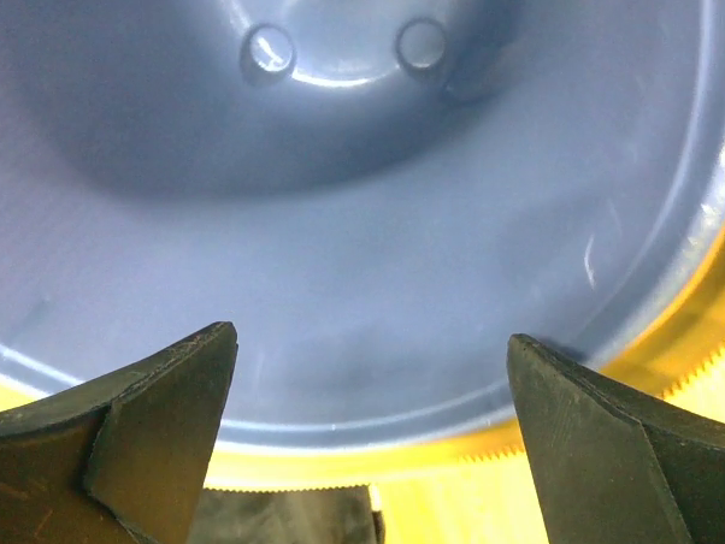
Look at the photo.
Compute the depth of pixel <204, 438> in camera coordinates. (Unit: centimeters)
12.3 cm
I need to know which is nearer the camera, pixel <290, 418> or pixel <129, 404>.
pixel <129, 404>
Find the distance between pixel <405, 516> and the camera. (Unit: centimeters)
53.3 cm
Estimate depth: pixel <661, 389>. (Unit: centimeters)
12.2 cm
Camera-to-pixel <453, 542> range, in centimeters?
50.4 cm
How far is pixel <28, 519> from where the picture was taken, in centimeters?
6.4 cm
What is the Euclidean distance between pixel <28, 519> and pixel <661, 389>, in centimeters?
13.8 cm
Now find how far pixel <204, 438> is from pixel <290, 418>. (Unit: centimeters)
4.3 cm
